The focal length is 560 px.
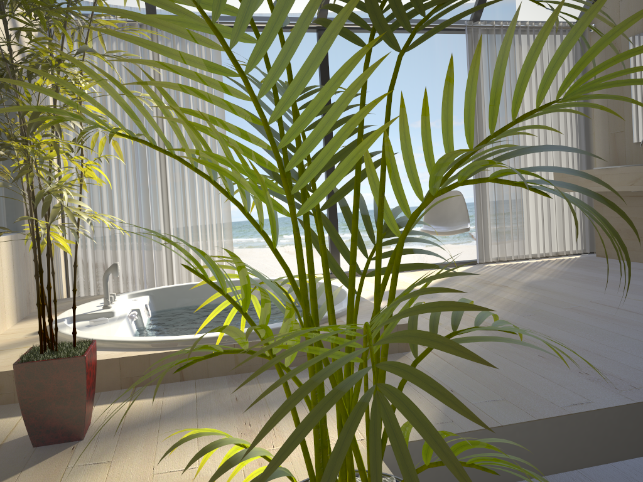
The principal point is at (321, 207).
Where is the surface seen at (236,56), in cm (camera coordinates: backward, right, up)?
(-1456, -223, 397)

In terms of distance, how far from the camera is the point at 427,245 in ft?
49.6

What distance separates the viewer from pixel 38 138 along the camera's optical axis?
5.29 ft

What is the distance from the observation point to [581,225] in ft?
16.4

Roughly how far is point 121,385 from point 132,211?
218cm

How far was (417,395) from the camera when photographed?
192 cm

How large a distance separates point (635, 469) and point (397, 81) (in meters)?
14.0

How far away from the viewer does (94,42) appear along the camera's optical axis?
4056 mm

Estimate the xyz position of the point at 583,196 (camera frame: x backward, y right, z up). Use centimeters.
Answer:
(-503, 237, 10)

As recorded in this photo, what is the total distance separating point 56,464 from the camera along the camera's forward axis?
5.11 ft

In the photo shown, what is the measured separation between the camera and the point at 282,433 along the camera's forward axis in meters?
1.67

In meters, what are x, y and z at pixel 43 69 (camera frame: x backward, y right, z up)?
(-1.62, -0.81, 0.40)

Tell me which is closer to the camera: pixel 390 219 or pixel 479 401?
pixel 390 219

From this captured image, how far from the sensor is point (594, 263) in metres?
4.57

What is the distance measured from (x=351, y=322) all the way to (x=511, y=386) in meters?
1.31

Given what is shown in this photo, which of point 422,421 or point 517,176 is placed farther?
point 517,176

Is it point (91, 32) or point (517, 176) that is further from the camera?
point (517, 176)

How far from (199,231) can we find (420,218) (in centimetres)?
354

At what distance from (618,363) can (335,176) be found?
190 cm

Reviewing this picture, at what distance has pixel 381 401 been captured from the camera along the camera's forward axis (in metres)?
0.51

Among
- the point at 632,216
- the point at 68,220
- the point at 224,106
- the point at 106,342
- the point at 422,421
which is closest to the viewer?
the point at 422,421

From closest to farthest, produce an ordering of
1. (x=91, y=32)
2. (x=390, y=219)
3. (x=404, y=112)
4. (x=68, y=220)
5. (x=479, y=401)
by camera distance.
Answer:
(x=404, y=112)
(x=390, y=219)
(x=479, y=401)
(x=91, y=32)
(x=68, y=220)

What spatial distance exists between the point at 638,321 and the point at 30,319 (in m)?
3.13
